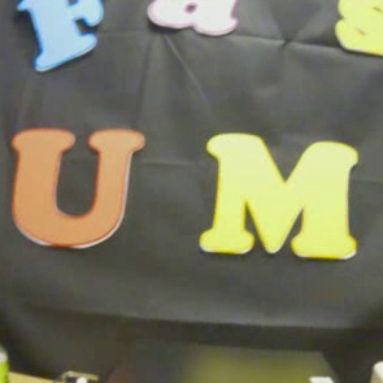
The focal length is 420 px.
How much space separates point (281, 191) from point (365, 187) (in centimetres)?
20.2

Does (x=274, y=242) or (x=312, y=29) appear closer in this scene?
(x=274, y=242)

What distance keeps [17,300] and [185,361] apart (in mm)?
493

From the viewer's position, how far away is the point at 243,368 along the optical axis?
21.81 inches

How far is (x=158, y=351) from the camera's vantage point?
0.613m

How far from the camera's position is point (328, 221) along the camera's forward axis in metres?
0.901

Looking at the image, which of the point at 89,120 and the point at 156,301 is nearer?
the point at 156,301

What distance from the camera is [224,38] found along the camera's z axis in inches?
39.92

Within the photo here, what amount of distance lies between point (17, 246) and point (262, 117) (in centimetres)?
66.3

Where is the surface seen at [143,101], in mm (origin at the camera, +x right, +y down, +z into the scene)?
(-120, -250, 987)

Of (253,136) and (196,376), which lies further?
(253,136)

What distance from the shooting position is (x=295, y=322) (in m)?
0.832

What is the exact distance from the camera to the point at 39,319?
0.863 meters

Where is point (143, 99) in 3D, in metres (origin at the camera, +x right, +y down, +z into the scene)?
(-0.120, -0.258, 0.989)

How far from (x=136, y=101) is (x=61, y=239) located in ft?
1.334

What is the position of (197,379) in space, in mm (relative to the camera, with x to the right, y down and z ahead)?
(2, 287, 508)

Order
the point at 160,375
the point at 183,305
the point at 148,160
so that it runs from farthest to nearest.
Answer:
1. the point at 148,160
2. the point at 183,305
3. the point at 160,375

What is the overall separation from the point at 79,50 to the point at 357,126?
74.0cm

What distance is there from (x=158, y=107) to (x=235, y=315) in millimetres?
578

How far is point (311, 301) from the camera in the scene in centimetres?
84.5

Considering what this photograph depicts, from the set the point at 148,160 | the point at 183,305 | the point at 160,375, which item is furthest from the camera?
the point at 148,160

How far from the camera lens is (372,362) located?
808mm

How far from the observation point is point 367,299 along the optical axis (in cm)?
83.7
